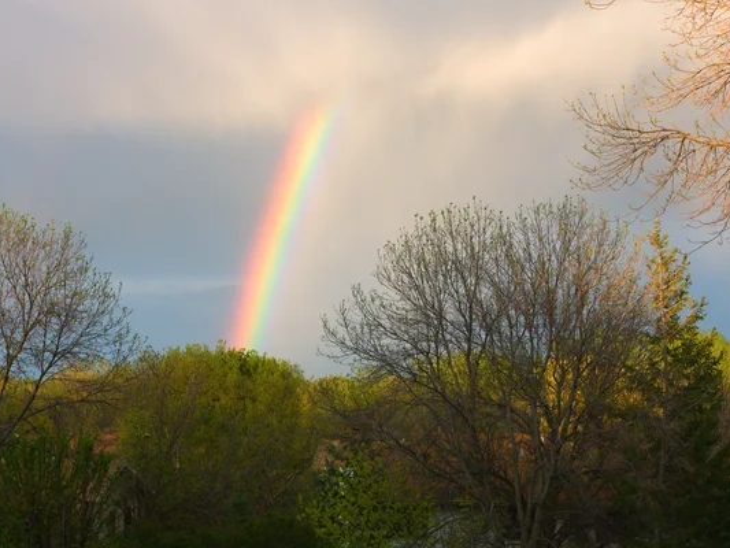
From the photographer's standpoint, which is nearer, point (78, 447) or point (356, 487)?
point (78, 447)

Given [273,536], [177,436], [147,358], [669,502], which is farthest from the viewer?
[147,358]

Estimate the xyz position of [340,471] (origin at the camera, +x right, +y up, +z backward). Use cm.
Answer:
(-69, -552, -2269)

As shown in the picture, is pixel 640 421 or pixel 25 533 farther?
pixel 640 421

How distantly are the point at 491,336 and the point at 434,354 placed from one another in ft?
5.72

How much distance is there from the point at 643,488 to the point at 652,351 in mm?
4726

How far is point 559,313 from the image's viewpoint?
2324 centimetres

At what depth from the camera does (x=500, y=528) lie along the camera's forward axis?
2260 centimetres

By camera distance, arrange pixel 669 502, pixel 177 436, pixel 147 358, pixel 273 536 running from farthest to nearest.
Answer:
pixel 147 358 > pixel 177 436 > pixel 669 502 > pixel 273 536

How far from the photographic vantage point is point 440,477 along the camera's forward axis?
78.1 ft

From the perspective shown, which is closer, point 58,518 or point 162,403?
point 58,518

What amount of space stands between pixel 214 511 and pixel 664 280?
20573 millimetres

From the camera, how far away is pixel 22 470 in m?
13.6

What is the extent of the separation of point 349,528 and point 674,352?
18045 mm

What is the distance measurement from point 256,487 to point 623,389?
53.7ft

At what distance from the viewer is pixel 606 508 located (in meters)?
23.3

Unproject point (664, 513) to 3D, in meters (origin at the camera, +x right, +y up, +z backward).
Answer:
(7.85, -6.26, -21.14)

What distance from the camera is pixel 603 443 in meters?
22.1

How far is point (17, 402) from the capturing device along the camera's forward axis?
108 ft

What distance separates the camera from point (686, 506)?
21070 millimetres

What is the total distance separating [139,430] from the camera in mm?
33717

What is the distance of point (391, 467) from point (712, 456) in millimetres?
8899

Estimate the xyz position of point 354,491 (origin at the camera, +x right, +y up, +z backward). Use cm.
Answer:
(-29, -586, -2194)
